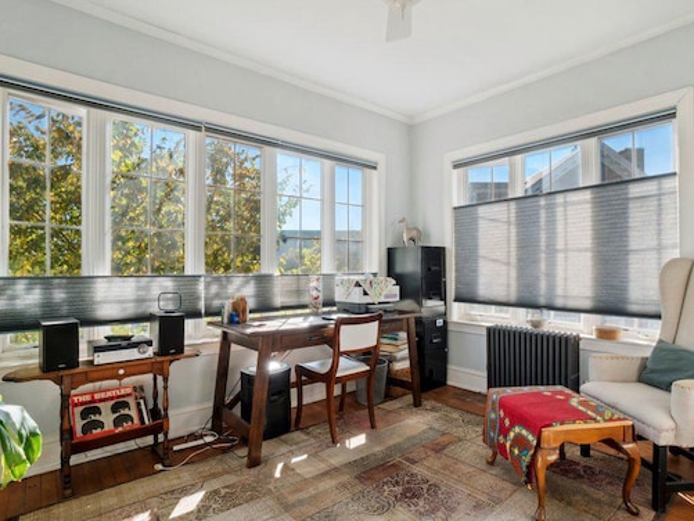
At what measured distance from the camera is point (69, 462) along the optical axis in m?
2.31

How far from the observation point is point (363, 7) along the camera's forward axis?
8.36 feet

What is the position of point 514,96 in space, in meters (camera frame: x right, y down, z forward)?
(1.45, -1.41, 3.53)

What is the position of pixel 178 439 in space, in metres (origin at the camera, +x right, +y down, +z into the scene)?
(-1.14, 1.22, 2.84)

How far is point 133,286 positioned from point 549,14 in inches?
123

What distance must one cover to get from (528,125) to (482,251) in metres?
1.13

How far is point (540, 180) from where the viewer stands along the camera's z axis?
3.43 meters

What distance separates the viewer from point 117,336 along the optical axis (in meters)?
2.52

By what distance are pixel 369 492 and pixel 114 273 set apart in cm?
205

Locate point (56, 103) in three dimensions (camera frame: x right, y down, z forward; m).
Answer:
(-1.72, -0.93, 2.60)

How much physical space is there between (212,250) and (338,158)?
56.7 inches

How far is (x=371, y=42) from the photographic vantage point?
2944mm

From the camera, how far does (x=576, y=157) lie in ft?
10.5

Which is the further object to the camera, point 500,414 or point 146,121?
point 146,121

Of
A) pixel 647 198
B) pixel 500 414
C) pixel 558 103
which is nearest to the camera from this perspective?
pixel 500 414

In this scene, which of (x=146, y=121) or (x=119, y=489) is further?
(x=146, y=121)

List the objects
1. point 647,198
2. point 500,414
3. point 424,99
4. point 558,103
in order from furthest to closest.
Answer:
point 424,99
point 558,103
point 647,198
point 500,414

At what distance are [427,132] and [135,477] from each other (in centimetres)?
378

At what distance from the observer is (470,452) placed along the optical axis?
251 centimetres

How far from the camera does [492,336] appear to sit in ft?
11.2

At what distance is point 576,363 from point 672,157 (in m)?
1.56

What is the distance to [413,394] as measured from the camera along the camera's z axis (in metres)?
3.42
